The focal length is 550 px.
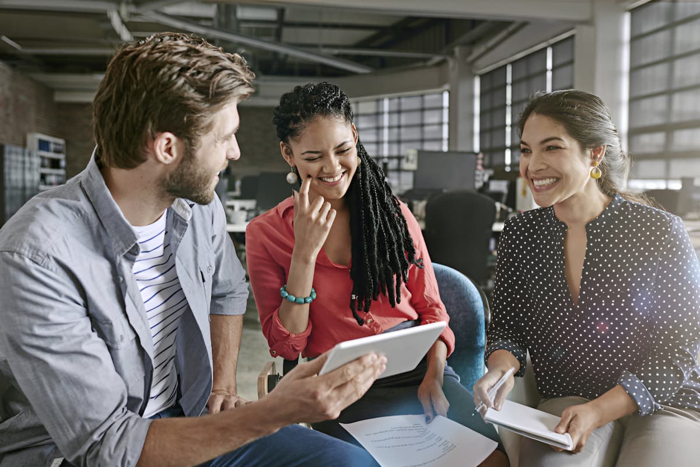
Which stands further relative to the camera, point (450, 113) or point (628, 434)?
point (450, 113)

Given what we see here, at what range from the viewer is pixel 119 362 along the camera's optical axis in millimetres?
1064

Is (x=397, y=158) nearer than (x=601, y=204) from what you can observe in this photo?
No

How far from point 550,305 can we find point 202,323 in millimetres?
884

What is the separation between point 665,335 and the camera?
1294mm

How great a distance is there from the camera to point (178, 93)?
3.47 ft

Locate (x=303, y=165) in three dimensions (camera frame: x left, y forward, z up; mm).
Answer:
(126, 1476, 183)

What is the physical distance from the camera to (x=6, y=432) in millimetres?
1037

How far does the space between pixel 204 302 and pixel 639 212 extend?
111cm

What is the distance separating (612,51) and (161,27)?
7.95 m

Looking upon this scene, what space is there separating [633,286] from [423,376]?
1.91ft

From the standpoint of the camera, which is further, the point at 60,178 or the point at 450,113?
the point at 60,178

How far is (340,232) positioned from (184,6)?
9.71 m

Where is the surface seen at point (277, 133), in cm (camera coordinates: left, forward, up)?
(20, 151, 27)

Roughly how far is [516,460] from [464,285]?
0.57m

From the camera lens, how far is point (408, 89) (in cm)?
1259

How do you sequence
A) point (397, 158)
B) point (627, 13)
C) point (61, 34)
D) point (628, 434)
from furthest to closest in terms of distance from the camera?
1. point (397, 158)
2. point (61, 34)
3. point (627, 13)
4. point (628, 434)

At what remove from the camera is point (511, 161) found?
9609 mm

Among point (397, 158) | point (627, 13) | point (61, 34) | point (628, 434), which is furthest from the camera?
point (397, 158)

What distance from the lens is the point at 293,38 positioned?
12539mm

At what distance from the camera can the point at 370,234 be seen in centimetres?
154

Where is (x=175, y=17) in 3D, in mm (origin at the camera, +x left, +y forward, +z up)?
(2037, 6422, 2522)

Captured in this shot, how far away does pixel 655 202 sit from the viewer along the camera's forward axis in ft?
5.28
